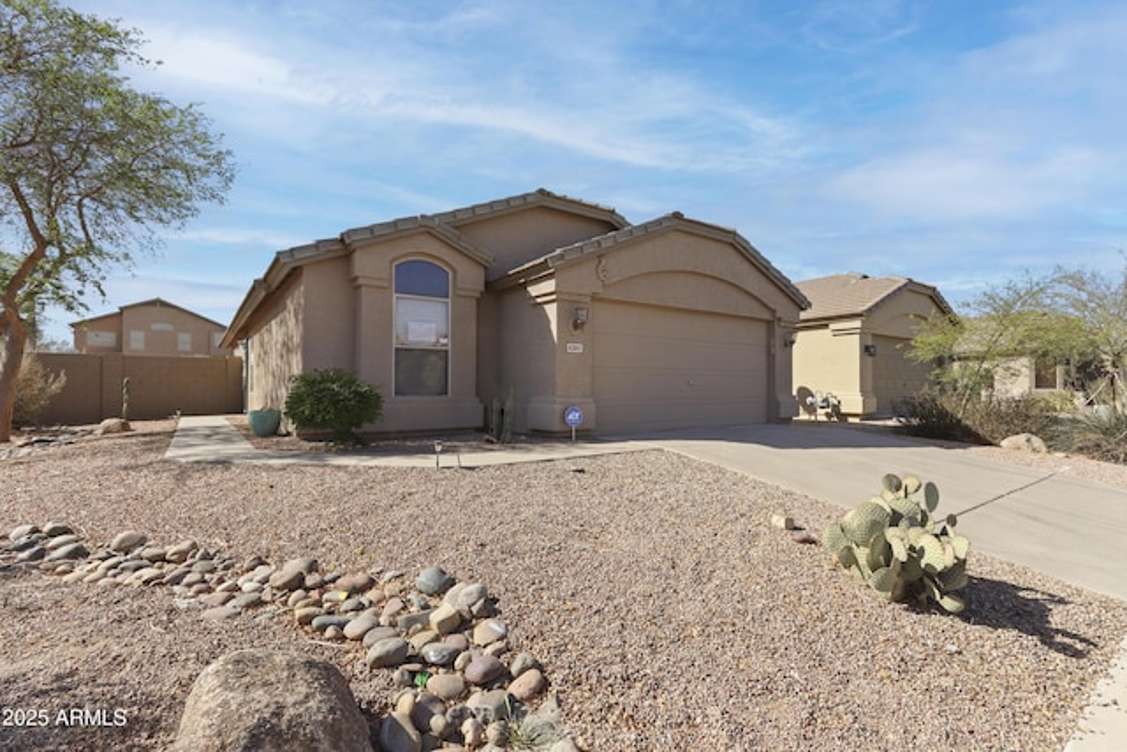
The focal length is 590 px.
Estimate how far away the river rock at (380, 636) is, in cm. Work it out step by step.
Opposite edges: (362, 644), (398, 630)
True span ~ 24.7 cm
Apparent span = sqrt((398 - 362)**2 + (644 - 630)**2) = 39 px
Distance = focal length * true span / apparent span = 590 * 24.7 / 39 = 373.7 cm
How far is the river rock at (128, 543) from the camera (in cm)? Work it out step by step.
Opposite edges: (111, 550), (143, 532)
True span ~ 32.2 cm
Apparent span = sqrt((143 - 111)**2 + (550 - 532)**2) = 37 px
Distance = focal length * true span / apparent span = 590 * 32.2 / 37 = 513.5 cm
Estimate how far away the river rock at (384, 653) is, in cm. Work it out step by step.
Opposite edges: (365, 656), (409, 650)
True span ~ 26.5 cm
Apparent span = sqrt((409 - 365)**2 + (656 - 650)**2) = 44 px
Distance = focal length * true span / apparent span = 590 * 26.5 / 44 = 355.3 cm
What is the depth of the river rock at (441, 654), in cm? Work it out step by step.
Opposite edges: (421, 650), (458, 655)
True span ~ 22.6 cm
Apparent span = sqrt((458 - 421)**2 + (655 - 650)**2) = 37 px
Distance = focal length * true span / apparent span = 590 * 22.6 / 37 = 360.4 cm
